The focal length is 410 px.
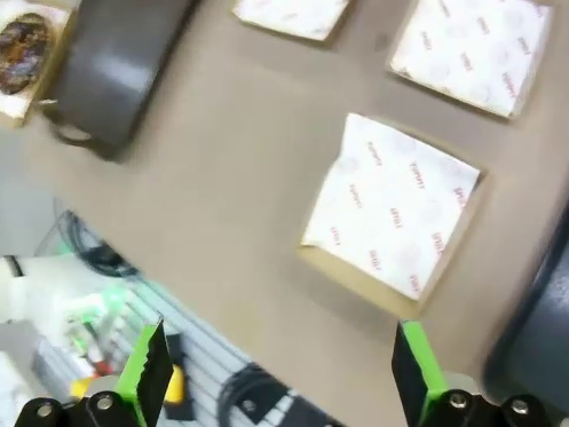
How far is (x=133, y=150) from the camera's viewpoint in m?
0.53

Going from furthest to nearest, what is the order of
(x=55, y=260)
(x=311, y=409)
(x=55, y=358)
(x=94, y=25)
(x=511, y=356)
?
1. (x=55, y=358)
2. (x=55, y=260)
3. (x=94, y=25)
4. (x=311, y=409)
5. (x=511, y=356)

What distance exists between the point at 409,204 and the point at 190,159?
10.17 inches

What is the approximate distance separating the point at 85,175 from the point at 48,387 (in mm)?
568

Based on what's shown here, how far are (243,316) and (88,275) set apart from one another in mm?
404

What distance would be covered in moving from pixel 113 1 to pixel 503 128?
0.60 meters

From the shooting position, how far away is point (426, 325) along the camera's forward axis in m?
0.35

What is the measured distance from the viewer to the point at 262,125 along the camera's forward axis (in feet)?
1.45

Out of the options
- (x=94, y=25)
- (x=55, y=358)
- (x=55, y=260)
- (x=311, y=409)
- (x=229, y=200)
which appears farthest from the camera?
(x=55, y=358)

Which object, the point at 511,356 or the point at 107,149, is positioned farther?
the point at 107,149

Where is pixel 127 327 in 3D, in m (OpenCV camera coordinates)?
(-0.281, 0.206, 0.692)

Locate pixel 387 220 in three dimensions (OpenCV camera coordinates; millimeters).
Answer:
(95, 6, 377)

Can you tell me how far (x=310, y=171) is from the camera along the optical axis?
41.4 centimetres

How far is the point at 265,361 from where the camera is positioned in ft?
1.38

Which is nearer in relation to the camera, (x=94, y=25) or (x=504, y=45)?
(x=504, y=45)

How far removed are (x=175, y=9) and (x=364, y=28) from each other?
274mm

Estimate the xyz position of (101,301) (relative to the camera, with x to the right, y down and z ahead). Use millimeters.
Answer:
(-335, 162, 701)

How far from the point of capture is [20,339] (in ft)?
6.78

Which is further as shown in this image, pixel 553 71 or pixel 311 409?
pixel 311 409

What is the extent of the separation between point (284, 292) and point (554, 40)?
369mm

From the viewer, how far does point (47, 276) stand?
62.9 centimetres

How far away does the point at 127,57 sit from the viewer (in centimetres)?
54.5

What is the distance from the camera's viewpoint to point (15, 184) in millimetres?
2124
